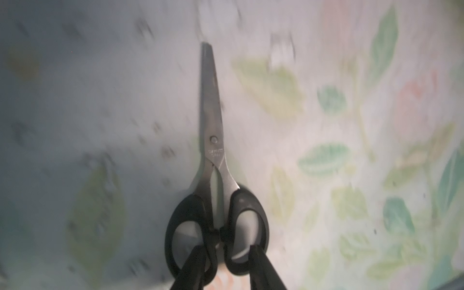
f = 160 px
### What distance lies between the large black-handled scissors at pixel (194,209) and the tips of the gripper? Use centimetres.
3.1 centimetres, roughly.

